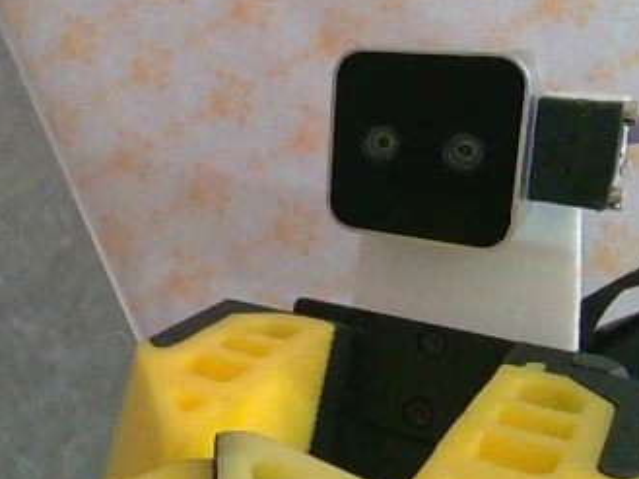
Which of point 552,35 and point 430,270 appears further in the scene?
point 552,35

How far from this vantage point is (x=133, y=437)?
11.9cm

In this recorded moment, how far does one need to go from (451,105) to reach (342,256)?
1.872ft

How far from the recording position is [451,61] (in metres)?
0.164

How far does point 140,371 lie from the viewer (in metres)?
0.123

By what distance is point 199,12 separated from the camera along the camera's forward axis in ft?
2.448

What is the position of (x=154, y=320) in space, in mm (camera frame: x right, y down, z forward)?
(-173, 85, 788)

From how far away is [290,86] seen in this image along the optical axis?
2.396 ft

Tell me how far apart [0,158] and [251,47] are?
26.4 centimetres

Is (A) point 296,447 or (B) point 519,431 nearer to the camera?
(B) point 519,431

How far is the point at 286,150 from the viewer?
73.8cm

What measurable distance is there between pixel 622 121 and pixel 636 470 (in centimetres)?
7.4

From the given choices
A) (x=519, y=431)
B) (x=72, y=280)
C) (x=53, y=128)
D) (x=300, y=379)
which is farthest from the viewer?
(x=53, y=128)

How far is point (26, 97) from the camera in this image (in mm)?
698

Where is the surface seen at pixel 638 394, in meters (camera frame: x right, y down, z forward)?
(0.052, 0.025, 0.136)

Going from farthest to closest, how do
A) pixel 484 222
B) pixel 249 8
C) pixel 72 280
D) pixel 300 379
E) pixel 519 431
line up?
1. pixel 249 8
2. pixel 72 280
3. pixel 484 222
4. pixel 300 379
5. pixel 519 431

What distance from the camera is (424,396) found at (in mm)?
167

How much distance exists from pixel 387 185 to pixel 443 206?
13mm

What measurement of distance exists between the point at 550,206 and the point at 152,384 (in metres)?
0.094

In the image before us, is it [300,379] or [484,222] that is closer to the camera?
[300,379]

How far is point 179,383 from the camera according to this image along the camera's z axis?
0.389 feet

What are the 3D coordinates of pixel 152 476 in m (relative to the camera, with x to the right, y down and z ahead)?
(-0.017, 0.025, 0.079)
